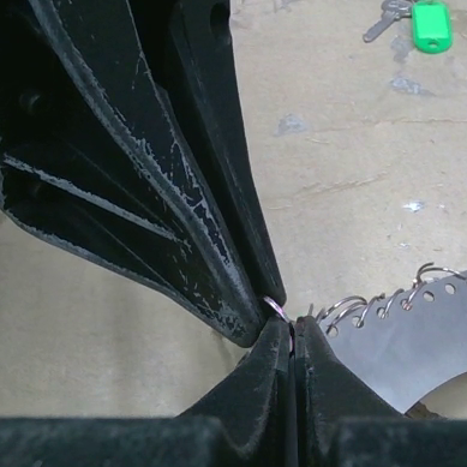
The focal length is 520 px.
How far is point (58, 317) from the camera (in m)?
0.228
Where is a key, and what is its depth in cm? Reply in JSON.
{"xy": [395, 6], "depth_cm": 32.9}
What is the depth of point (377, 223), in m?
0.237
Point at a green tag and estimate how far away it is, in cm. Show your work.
Pixel: (431, 15)
Opposite edges: (411, 29), (450, 24)
Size in the image = sqrt((450 - 411)^2 + (29 - 24)^2) = 39 px
Physical size ≈ 2.3 cm
Distance from the camera = focal length * physical size / size in the image = 520 * 2.3 / 39 = 30.7 cm
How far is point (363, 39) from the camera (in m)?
0.315
